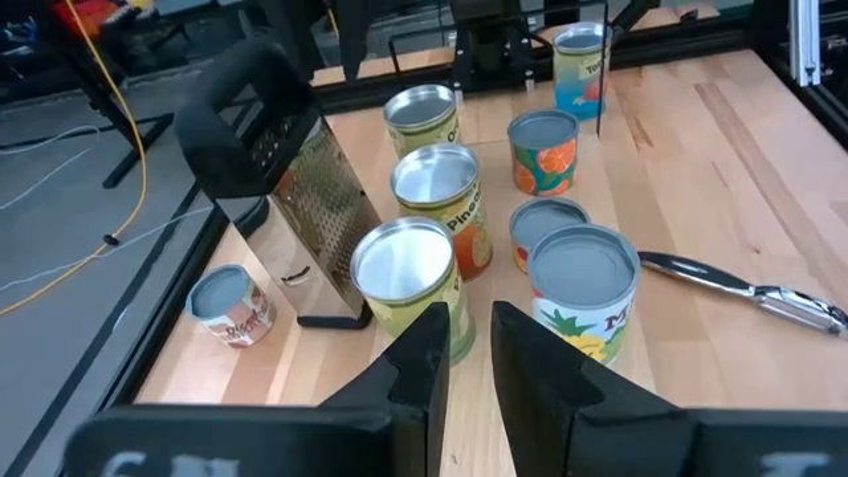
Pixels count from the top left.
the black handle at column 220, row 159 offset from fingertips: 15 cm to the left, then 1 cm up, then 19 cm forward
side offset the small can at column 228, row 305: 20 cm to the left
the small can at column 228, row 305 camera range: 41 cm
